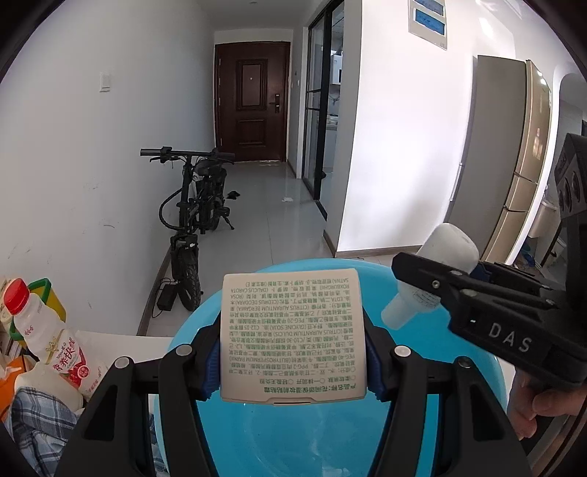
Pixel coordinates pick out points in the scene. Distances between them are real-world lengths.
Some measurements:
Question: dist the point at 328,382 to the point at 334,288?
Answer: 3.8 cm

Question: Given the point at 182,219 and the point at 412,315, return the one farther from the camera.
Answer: the point at 182,219

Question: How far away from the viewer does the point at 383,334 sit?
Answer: 8.5 cm

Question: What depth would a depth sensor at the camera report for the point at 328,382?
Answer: 7.4 cm

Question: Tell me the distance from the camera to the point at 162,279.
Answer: 136.5 cm

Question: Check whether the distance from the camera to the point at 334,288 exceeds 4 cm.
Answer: yes

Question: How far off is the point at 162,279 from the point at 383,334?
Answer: 159.9 cm

